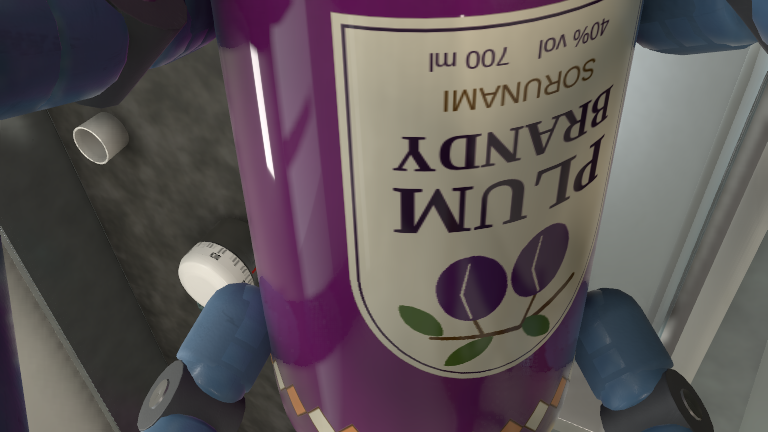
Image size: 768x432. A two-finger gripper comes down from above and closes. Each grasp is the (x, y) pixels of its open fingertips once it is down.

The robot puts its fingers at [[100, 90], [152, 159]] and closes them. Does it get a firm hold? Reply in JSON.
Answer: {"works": false, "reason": "slips"}

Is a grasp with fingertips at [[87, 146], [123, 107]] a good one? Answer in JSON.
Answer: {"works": true}

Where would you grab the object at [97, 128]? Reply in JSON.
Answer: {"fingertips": [[84, 104], [131, 159]]}

